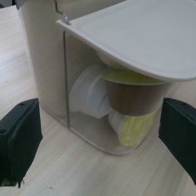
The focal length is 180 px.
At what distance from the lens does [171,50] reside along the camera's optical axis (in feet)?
0.415

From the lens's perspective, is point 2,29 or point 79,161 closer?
point 79,161

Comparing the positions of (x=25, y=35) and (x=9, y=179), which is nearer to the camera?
(x=9, y=179)

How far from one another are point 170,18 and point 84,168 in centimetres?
15.9

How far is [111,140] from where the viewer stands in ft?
0.644

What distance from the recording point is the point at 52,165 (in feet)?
0.564

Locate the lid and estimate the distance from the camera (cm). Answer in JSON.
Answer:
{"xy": [151, 37], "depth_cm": 13.3}

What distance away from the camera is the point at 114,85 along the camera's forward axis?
129 mm

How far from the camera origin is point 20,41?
33.7cm

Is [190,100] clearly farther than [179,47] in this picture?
Yes

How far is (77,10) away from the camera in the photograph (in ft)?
0.417

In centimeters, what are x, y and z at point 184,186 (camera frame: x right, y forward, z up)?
(8.1, 17.5, -8.4)

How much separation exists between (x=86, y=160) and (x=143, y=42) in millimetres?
124

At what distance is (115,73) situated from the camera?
14.2cm

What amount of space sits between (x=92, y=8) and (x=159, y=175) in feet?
0.544

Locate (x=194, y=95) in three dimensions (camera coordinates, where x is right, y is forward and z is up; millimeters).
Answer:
(142, 276, 4)

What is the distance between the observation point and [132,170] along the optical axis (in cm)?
18.0

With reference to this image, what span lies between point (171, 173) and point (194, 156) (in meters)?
0.123
